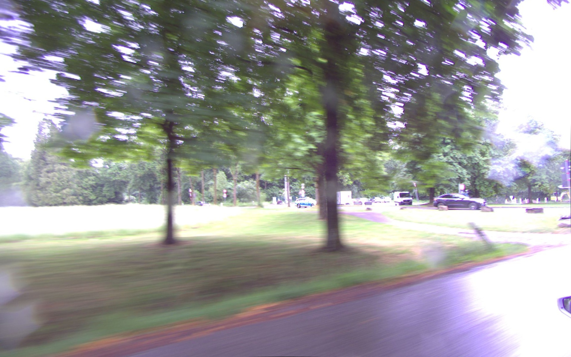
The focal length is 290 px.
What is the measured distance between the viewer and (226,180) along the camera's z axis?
245 feet

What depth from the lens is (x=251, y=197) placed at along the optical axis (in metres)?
68.8

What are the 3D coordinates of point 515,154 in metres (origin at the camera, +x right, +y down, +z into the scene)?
(29.26, -3.18, 37.63)

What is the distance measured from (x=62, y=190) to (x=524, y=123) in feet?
333

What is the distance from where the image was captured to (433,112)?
867cm

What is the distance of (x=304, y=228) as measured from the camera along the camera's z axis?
15033mm

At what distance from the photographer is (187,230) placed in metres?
16.5

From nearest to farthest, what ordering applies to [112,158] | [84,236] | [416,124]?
1. [416,124]
2. [112,158]
3. [84,236]

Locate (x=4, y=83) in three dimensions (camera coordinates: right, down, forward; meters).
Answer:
(-6.34, -2.10, 6.55)

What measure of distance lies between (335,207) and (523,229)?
9.03 meters

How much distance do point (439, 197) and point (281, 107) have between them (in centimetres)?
2972

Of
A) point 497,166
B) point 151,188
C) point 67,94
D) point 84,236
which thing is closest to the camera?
point 67,94

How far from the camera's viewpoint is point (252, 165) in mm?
13474

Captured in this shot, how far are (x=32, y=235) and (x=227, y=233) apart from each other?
8.98 m

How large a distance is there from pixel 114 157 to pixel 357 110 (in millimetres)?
11449

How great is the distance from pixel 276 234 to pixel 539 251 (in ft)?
27.4

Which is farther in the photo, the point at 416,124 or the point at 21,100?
the point at 416,124

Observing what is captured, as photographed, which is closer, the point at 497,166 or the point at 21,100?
the point at 21,100

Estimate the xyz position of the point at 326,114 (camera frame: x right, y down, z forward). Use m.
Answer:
(1.08, -1.75, 8.02)

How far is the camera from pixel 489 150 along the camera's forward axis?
3997cm

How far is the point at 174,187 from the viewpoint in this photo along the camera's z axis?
10.4m

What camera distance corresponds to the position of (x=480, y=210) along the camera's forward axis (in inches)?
889

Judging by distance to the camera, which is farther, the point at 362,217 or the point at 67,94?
the point at 362,217
